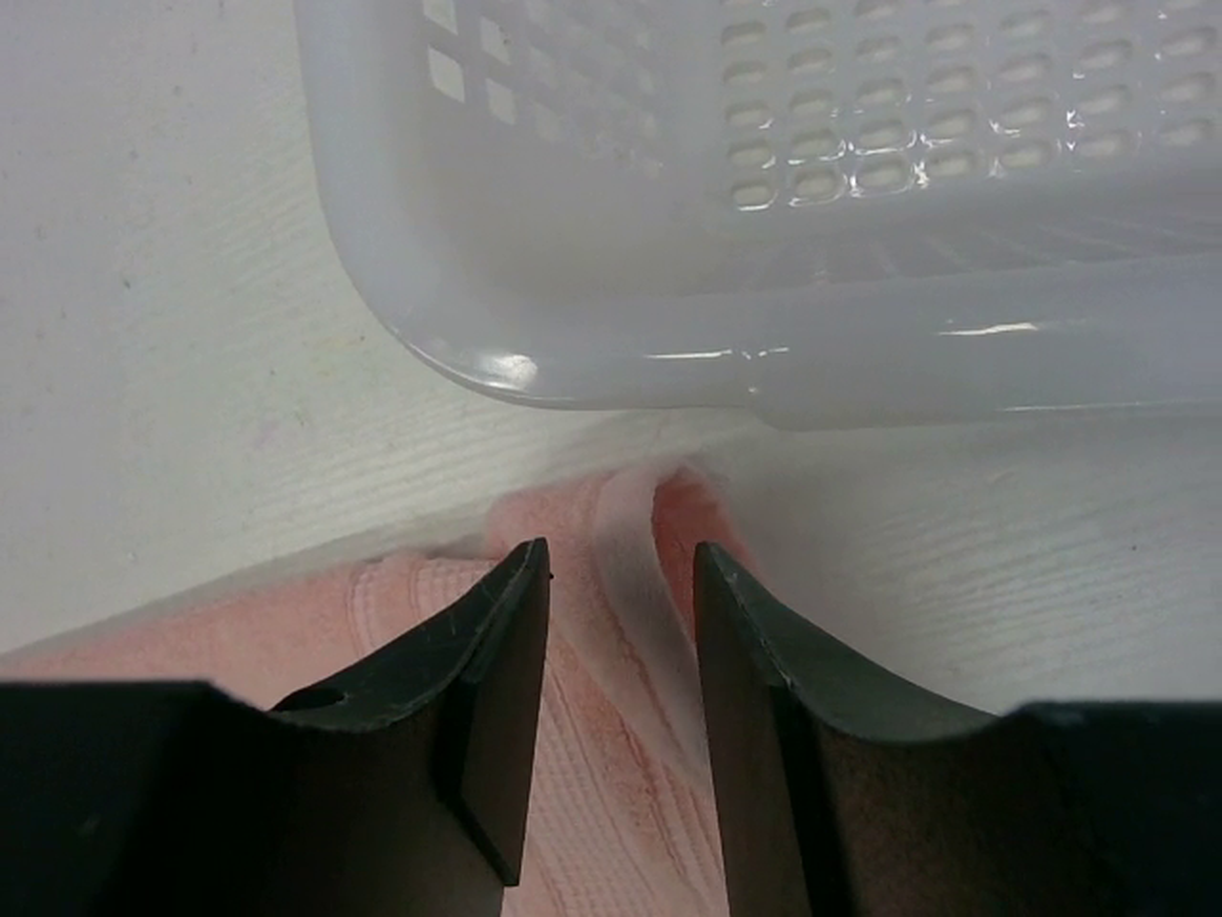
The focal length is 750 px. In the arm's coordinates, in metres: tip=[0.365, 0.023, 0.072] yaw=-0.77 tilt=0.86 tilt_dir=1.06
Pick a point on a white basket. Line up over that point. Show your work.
White basket: at (808, 211)
Going straight down, the gripper lands at: (661, 536)
Error right in the picture ≈ 0.033 m
Error up in the picture ≈ 0.079 m
Picture right, in the arm's axes = (cos(yaw), sin(yaw)) = (cos(-0.77), sin(-0.77)) = (0.718, -0.696)
Picture up, in the arm's axes = (-sin(yaw), cos(yaw)) = (0.696, 0.718)
Move = error right × picture right + error up × picture up = 0.033 × (0.718, -0.696) + 0.079 × (0.696, 0.718) = (0.079, 0.034) m
Goal = tip + move = (0.365, 0.023) + (0.079, 0.034) = (0.444, 0.057) m
Distance to move = √(0.079² + 0.034²) = 0.086 m
Lined up before the move (within 0.02 m)? 0.086 ≥ 0.02, so no
